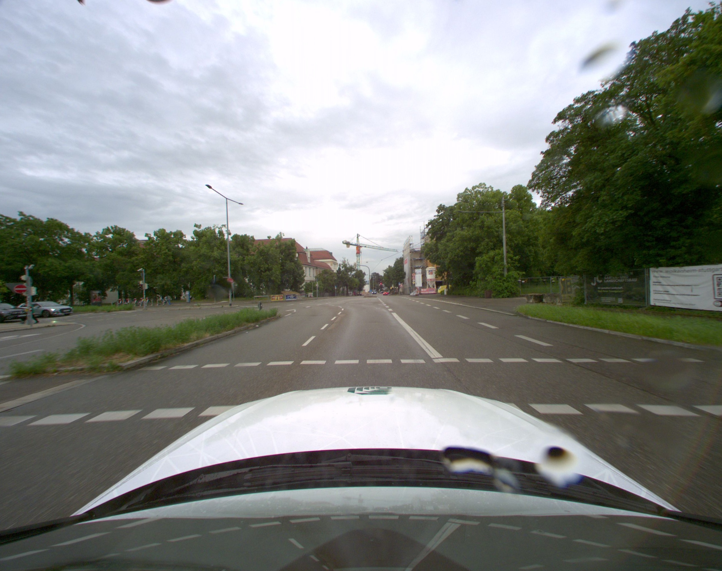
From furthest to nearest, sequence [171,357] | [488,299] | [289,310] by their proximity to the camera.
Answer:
1. [488,299]
2. [289,310]
3. [171,357]

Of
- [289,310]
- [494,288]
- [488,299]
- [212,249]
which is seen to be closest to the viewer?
[289,310]

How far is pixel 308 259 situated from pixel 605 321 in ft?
246

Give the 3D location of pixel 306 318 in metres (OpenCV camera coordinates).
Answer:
(-3.25, 1.84, 14.66)

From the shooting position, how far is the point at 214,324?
32.8 feet

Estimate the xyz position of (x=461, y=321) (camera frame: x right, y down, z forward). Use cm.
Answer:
(423, 165, 1201)

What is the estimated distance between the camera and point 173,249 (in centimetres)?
4609

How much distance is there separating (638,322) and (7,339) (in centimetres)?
2457

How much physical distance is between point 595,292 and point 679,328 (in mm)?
9899

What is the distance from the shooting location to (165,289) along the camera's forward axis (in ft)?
146

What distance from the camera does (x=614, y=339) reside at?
7.57 m

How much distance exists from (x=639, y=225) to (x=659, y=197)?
5.01 ft

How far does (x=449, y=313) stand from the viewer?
1532cm

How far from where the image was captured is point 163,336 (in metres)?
7.04

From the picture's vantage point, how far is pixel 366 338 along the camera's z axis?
26.7 feet

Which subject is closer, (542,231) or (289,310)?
(542,231)

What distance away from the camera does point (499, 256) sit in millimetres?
29828

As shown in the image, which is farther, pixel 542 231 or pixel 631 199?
pixel 542 231

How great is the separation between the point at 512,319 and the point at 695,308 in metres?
7.02

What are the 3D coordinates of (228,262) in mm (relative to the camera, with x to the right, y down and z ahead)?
(-23783, -3654, 46597)

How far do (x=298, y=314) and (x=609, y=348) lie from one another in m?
14.8

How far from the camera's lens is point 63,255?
131 ft

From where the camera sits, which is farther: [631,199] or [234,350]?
[631,199]
